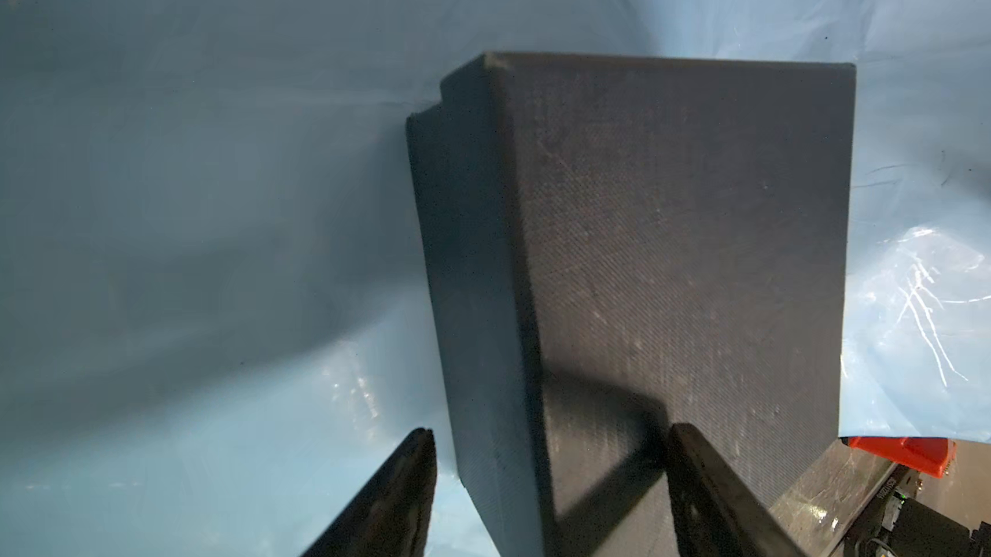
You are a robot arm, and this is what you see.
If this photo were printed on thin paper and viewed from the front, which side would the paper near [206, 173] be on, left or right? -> Left.
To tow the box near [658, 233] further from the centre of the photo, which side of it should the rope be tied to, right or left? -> Right.
